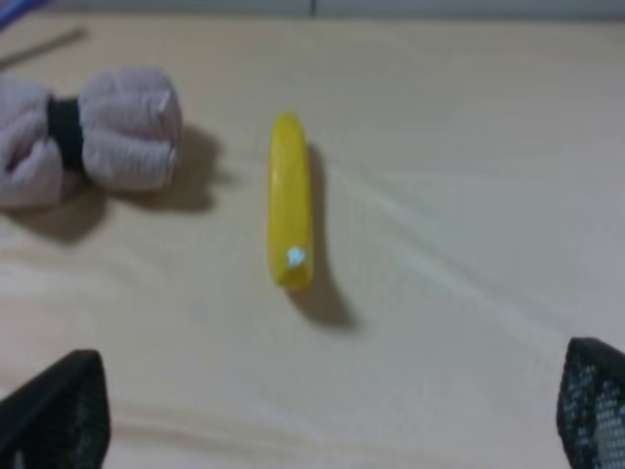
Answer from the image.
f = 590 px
[request] Estimate the distance that separates point (616, 46) and point (453, 311). Give it in inches. No need to be exact.
[reply] 16
[request] What depth would a depth sensor at the camera report for point (461, 420) (inches)? No need to be exact.
[reply] 16
[request] How far are point (408, 171) and point (461, 420) from each other (inches)? No need to be exact.
[reply] 9
[request] How far is point (560, 359) from point (424, 145) (inches)? No need to be exact.
[reply] 9
[request] Which is farther away in this picture, point (560, 359) or point (616, 46)?
[reply] point (616, 46)
[request] Please compare point (408, 171) and point (399, 371) and say which is nearer to the camera.
[reply] point (399, 371)
[request] How far does the camera sit from point (453, 311) (inches)? No need to be exact.
[reply] 18
[request] Give me the depth of point (424, 145). Give it in inches. No need to be exact.
[reply] 22
